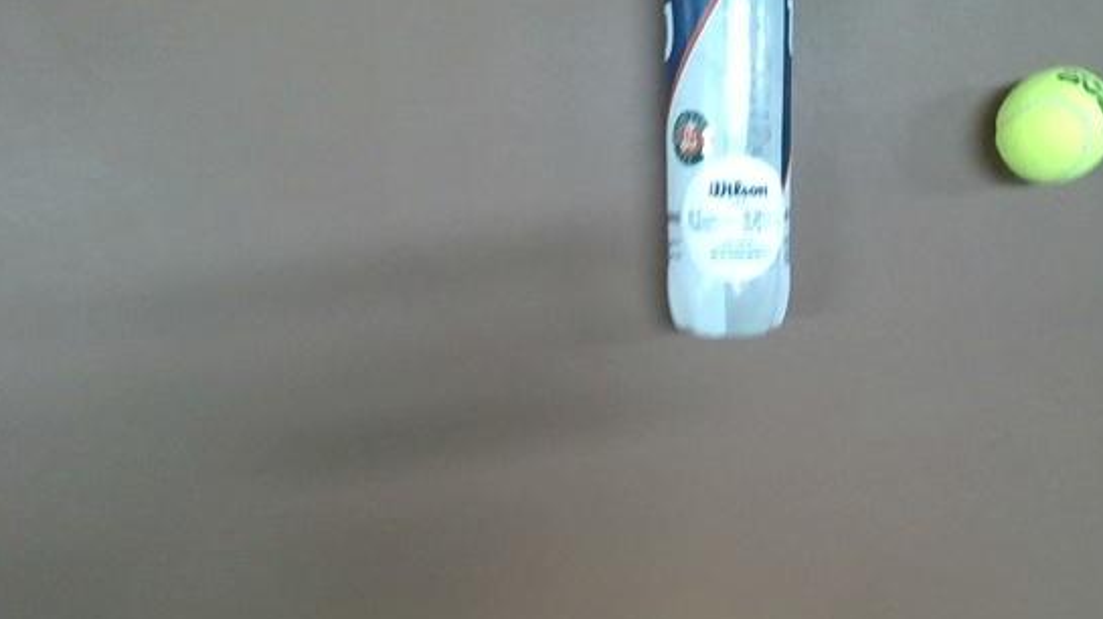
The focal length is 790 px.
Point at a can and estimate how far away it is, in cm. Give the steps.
Pixel: (725, 142)
Edge pixels: (666, 144), (790, 144)
Apparent size = 790 - 666 = 124 px
Real size ≈ 7.1 cm
Distance from the camera = focal length * real size / apparent size = 790 * 7.1 / 124 = 45.2 cm
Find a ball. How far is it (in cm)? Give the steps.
Pixel: (1057, 124)
Edge pixels: (1057, 67), (1057, 183)
Apparent size = 183 - 67 = 116 px
Real size ≈ 6.7 cm
Distance from the camera = focal length * real size / apparent size = 790 * 6.7 / 116 = 45.6 cm
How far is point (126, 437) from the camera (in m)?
0.547
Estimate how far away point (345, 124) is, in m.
0.491
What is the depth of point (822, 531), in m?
0.580
